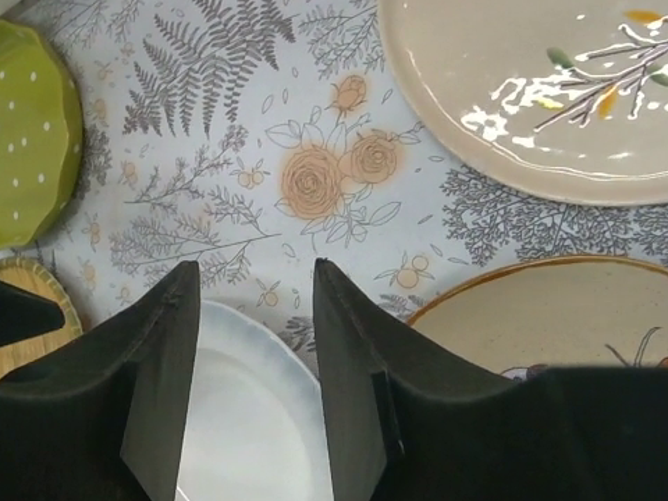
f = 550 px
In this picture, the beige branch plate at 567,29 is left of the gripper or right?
Right.
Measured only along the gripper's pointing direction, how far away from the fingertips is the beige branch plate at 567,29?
133 mm.
